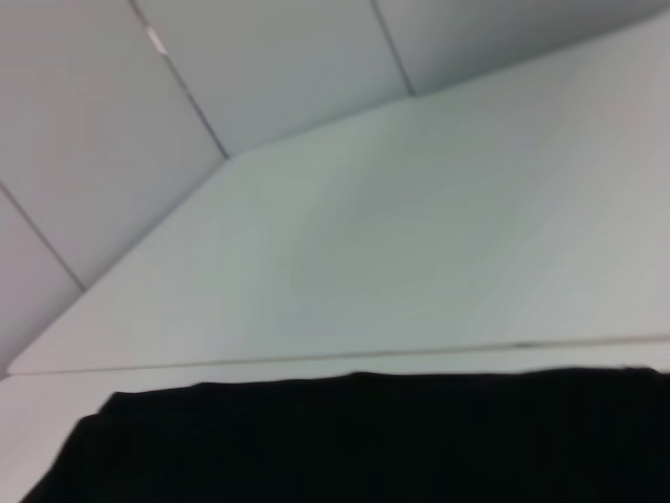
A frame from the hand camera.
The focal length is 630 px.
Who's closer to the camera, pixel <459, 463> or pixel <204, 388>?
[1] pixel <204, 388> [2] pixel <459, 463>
[2]
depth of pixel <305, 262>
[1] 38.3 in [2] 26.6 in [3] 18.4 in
[2]
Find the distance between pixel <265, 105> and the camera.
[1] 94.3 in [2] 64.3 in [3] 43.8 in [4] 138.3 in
[3]
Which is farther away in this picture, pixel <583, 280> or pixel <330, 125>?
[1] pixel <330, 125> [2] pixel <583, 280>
[1]
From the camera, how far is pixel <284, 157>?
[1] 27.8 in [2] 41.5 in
[2]
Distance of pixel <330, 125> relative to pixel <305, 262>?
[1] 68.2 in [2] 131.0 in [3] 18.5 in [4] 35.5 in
[3]
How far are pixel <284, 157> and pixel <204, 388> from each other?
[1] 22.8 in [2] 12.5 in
[1]
